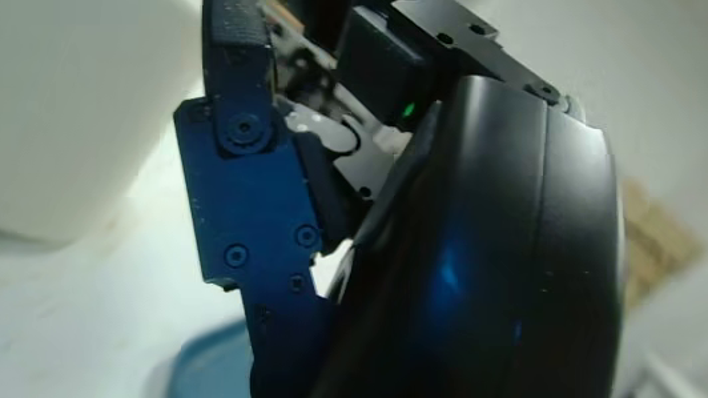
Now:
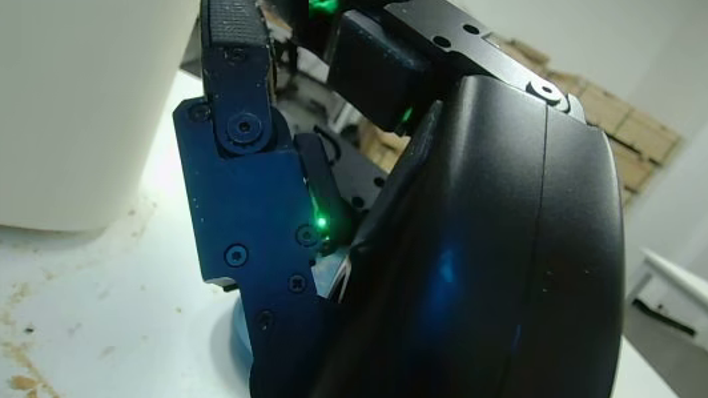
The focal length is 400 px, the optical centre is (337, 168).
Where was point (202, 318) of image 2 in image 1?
[144, 359]
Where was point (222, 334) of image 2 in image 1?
[162, 376]
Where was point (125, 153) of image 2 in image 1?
[111, 173]
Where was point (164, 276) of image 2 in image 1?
[121, 300]
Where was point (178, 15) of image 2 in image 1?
[189, 53]
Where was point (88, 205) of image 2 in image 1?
[63, 216]
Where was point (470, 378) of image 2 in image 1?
on the gripper
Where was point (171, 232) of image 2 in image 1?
[143, 254]
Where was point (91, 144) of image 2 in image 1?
[77, 159]
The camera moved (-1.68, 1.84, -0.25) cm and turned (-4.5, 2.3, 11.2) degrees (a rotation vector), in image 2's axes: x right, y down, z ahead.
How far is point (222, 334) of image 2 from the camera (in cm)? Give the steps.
Same point in image 1: (162, 376)
Lens distortion: small
Without the rotation = (162, 376) rotated by (4.5, -2.3, -11.2) degrees = (190, 371)
Disparity in y = 371 - 334 = 37 px
Pixels from centre = 371 - 168 = 203 px
Depth = (focal length * move down - pixels from centre * move ahead) / disparity = (400 * 1.84 - 203 * (-0.25)) / 37 = (736 - (-50.75)) / 37 = 786.75 / 37 = 21.3 cm
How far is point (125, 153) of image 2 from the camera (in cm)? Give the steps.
Same point in image 1: (111, 173)
Lens distortion: small
Without the rotation = (111, 173) rotated by (4.5, -2.3, -11.2) degrees = (92, 188)
Disparity in y = 188 - 153 = 35 px
Pixels from centre = 188 - 168 = 20 px
Depth = (focal length * move down - pixels from centre * move ahead) / disparity = (400 * 1.84 - 20 * (-0.25)) / 35 = (736 - (-5)) / 35 = 741 / 35 = 21.2 cm
